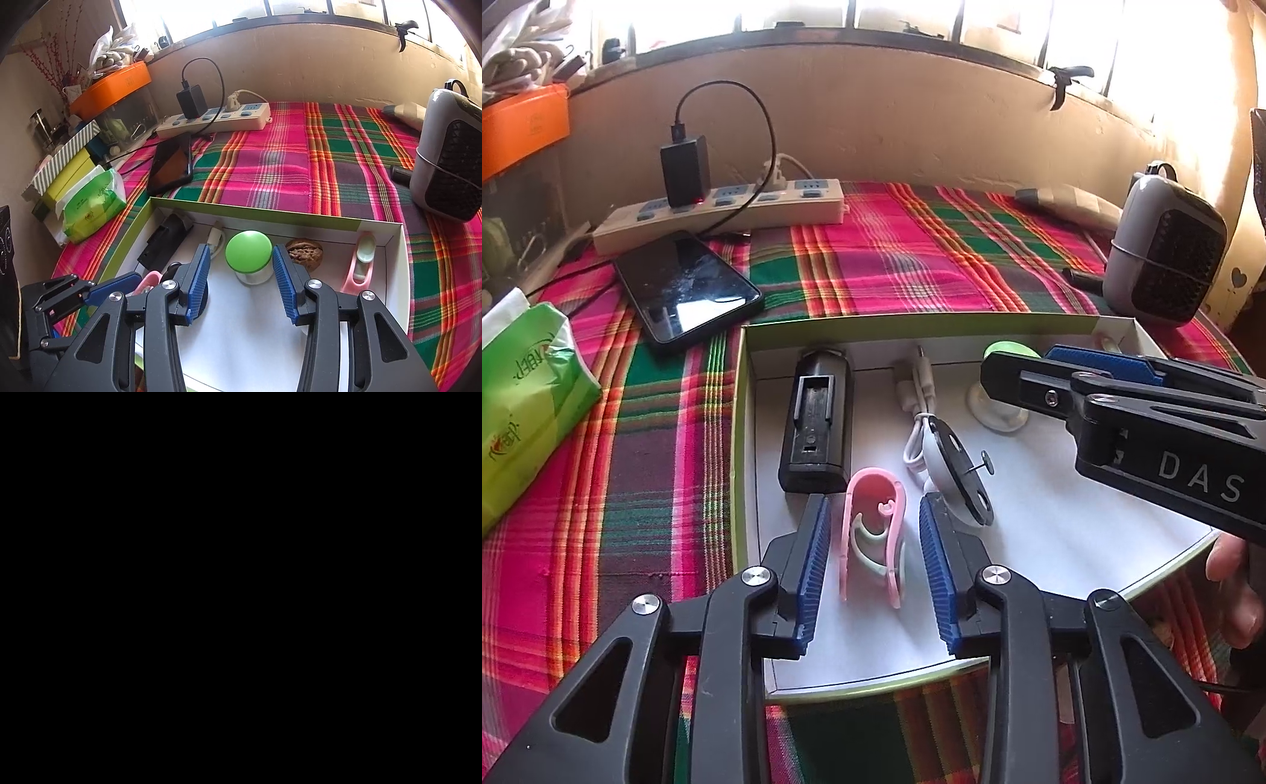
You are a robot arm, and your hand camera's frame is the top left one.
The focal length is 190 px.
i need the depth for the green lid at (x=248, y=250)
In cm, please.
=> That's 12.5cm.
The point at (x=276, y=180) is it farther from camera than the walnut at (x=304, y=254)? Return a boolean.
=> True
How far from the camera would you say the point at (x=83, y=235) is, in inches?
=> It's 8.5in away.
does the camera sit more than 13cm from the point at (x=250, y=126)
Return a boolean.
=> True
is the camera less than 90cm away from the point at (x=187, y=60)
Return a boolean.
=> True
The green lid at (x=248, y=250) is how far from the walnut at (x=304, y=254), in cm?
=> The distance is about 4.0cm.
